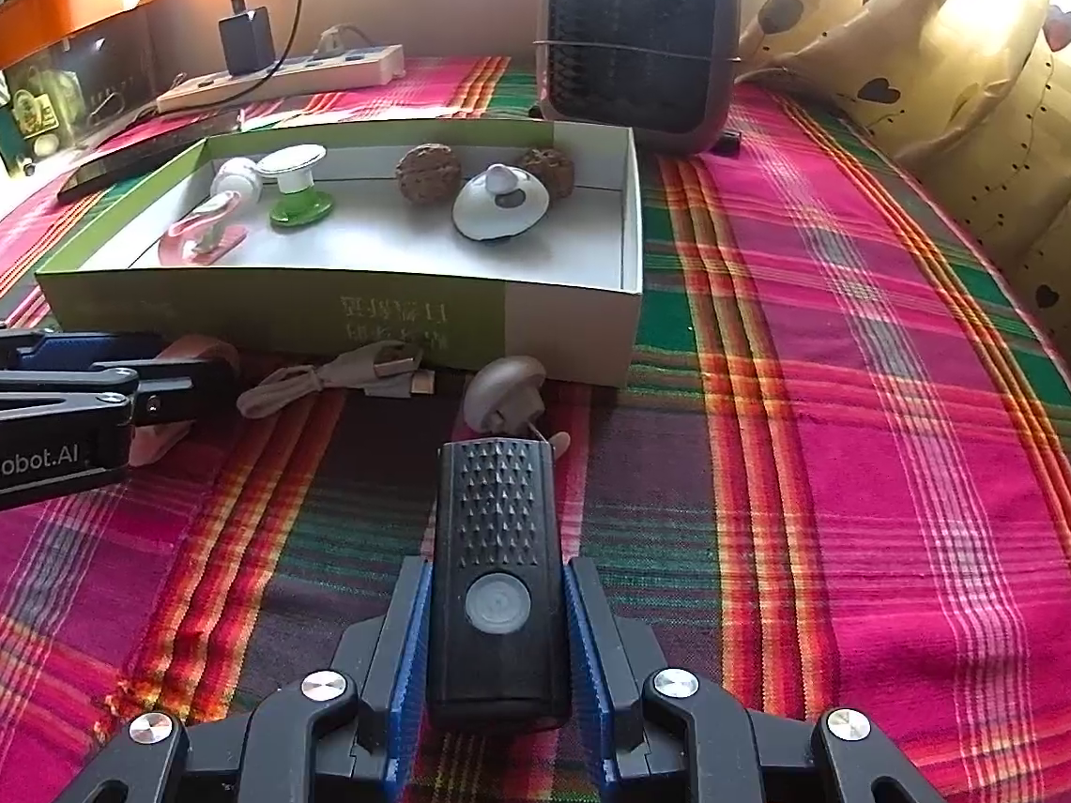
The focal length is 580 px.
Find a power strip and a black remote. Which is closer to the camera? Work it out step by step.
Power strip: pixel (378, 65), depth ≈ 42.5 cm
Black remote: pixel (497, 631), depth ≈ 10.6 cm
Comparison: 10.6 < 42.5
Closer to the camera: black remote
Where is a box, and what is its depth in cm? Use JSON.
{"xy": [576, 297], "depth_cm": 15.2}
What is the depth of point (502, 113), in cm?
36.0
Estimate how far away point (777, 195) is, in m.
0.28
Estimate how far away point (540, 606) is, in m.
0.11
